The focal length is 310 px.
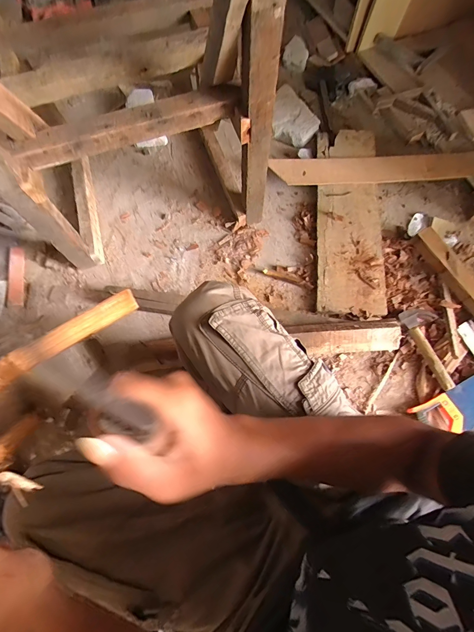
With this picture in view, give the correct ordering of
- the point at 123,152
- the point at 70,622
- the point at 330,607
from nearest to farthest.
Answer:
the point at 70,622, the point at 330,607, the point at 123,152

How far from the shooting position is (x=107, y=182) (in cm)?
105.1

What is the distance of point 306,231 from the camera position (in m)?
0.958

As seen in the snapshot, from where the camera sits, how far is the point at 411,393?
80.1cm

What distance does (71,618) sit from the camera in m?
0.216

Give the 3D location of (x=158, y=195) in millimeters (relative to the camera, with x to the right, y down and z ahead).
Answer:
(-256, -396, 1031)

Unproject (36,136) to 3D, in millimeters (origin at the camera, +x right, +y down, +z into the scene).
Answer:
(-397, -355, 623)

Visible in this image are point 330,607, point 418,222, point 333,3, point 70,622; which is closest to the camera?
point 70,622

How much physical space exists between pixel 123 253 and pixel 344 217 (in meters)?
0.677

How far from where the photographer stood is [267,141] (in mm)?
719

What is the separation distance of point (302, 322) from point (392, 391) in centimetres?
29.6

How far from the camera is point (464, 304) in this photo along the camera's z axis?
84.5cm

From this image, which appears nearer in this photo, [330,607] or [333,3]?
[330,607]

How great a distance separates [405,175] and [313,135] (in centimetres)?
33.1

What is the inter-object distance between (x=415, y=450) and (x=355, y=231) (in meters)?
0.756

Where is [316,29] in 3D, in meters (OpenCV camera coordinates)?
(0.323, -1.167, 1.282)

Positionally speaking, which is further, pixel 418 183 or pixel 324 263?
pixel 418 183

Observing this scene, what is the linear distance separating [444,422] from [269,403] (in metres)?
0.596

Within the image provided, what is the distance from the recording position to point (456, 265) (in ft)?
2.820

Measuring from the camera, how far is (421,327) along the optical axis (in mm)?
843

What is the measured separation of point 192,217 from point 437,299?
74.9cm

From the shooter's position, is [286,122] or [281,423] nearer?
[281,423]

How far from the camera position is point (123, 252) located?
37.89 inches
